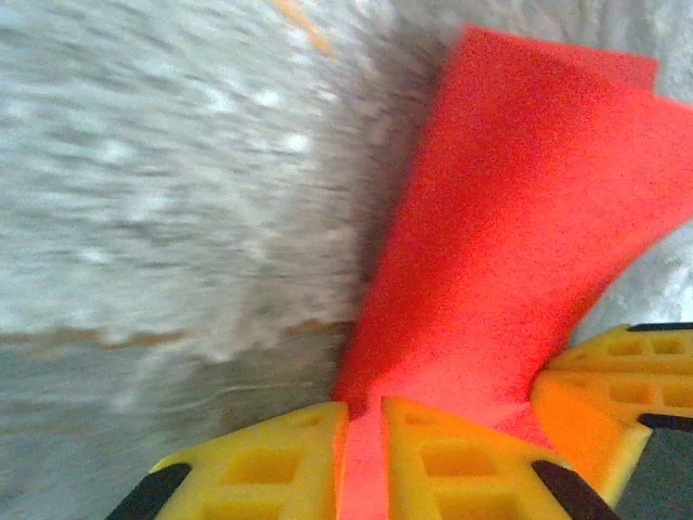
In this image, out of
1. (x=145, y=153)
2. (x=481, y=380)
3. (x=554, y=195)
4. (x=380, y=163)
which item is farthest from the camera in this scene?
(x=481, y=380)

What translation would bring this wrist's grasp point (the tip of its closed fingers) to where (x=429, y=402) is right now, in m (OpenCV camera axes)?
(0.018, 0.001, 0.015)

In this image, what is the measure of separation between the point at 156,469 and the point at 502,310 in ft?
0.28

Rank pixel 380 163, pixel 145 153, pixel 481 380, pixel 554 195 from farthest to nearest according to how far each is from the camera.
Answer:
pixel 481 380
pixel 554 195
pixel 380 163
pixel 145 153

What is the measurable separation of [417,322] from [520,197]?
1.39 inches

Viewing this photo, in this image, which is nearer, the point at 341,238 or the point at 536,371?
the point at 341,238

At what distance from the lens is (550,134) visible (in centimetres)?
8.8

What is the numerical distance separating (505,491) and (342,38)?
0.221 feet

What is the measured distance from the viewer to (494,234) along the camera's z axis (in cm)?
9.3

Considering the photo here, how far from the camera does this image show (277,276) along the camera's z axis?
0.07 metres

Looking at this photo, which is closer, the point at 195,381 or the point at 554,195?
the point at 195,381

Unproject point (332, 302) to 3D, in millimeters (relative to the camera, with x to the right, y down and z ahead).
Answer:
(-4, 8, 79)

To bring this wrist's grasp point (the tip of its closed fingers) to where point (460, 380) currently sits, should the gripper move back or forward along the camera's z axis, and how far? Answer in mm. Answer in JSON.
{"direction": "forward", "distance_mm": 19}

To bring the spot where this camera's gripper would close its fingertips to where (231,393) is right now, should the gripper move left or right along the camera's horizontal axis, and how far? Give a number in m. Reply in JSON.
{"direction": "left", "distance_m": 0.022}

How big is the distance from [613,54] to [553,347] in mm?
87

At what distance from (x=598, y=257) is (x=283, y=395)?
103 mm

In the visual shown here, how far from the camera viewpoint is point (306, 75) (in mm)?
61

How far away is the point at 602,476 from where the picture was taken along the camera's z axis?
4.61 inches

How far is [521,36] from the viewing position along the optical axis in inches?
3.25

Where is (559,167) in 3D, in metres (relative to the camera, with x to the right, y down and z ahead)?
(0.047, -0.021, 0.095)

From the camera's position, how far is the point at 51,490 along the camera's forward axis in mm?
61

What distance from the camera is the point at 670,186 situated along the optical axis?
13.7cm

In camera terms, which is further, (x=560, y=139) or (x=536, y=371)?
(x=536, y=371)

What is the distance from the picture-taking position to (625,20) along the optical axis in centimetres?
10.0

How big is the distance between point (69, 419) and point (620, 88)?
124 mm

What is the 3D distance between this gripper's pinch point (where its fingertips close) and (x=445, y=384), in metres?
0.03

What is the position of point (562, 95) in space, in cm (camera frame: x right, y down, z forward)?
(4.2, -3.3, 8.5)
